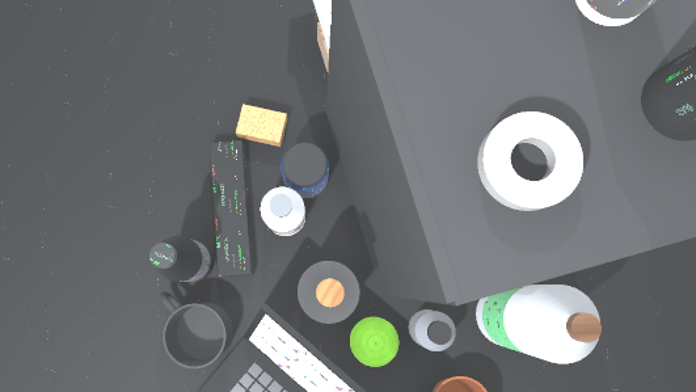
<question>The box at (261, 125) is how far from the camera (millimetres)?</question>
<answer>1060 millimetres</answer>
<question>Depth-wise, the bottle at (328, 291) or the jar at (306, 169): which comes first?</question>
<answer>the bottle</answer>
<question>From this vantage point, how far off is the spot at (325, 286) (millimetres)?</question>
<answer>771 millimetres</answer>
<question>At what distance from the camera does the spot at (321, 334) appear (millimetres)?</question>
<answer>1061 millimetres</answer>
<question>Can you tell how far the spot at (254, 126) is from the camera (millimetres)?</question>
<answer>1059 millimetres</answer>
